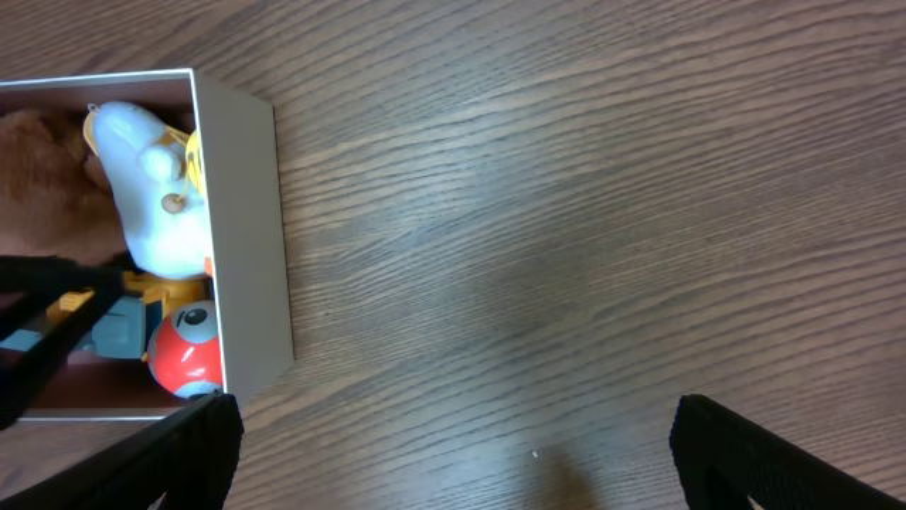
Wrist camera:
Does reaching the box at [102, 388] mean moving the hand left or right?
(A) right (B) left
B
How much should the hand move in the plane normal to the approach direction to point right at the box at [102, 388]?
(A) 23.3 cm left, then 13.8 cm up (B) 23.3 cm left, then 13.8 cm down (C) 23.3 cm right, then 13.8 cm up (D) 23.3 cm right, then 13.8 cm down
B
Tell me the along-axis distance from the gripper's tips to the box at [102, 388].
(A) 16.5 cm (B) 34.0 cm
A
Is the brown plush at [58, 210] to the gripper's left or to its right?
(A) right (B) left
B
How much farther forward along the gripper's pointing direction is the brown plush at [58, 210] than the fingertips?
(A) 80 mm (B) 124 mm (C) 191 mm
C
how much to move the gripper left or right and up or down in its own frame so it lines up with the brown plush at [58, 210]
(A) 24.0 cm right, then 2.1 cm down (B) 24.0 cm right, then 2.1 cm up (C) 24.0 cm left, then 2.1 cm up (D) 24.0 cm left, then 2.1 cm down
D
